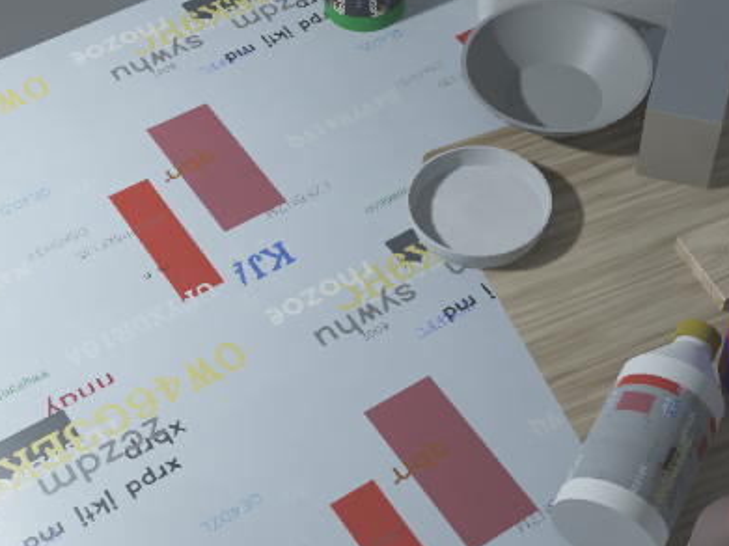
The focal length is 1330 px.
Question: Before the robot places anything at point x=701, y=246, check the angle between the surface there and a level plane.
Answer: Roughly 0 deg

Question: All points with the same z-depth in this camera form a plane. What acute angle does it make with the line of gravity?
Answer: Roughly 52 deg

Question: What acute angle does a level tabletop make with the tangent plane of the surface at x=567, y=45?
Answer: Roughly 45 deg

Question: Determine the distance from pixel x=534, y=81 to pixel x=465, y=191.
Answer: Roughly 13cm

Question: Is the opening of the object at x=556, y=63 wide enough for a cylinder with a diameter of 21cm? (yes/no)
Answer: No

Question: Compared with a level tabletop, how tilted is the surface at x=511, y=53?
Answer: Roughly 45 deg

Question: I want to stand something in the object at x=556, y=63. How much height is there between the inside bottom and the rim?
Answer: Roughly 4cm

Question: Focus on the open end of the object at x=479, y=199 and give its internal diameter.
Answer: Roughly 10cm

